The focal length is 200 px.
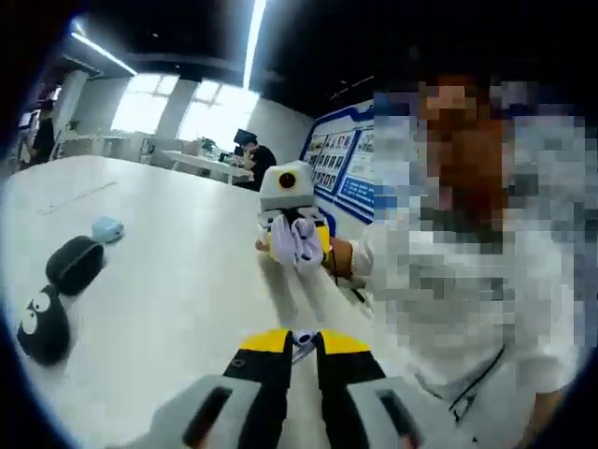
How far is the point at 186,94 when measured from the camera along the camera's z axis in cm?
297.5

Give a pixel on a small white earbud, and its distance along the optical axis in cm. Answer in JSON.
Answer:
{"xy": [302, 339], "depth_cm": 11.0}

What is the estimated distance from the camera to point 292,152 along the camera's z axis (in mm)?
4470

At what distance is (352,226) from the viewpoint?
2194 millimetres

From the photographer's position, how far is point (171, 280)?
0.613ft

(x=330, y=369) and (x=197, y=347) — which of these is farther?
(x=197, y=347)

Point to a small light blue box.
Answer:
(107,229)

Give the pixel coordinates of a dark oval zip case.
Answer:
(74,265)

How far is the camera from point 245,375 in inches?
2.45

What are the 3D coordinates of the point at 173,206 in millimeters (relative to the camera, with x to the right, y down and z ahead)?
(-300, -74, 381)

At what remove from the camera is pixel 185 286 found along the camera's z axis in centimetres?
19.0

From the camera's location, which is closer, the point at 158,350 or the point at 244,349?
the point at 244,349

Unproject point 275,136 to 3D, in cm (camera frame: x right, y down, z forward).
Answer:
(-65.6, -239.9, 417.8)

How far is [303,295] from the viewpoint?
0.271m

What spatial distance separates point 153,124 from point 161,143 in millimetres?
577

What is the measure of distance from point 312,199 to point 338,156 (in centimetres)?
289.7

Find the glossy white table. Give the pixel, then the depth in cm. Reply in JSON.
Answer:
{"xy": [168, 310], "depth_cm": 14.9}

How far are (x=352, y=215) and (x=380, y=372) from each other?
2269 millimetres

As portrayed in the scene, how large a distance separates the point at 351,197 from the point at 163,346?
2393mm

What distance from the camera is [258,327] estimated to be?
0.598 ft

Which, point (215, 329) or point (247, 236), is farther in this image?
point (247, 236)
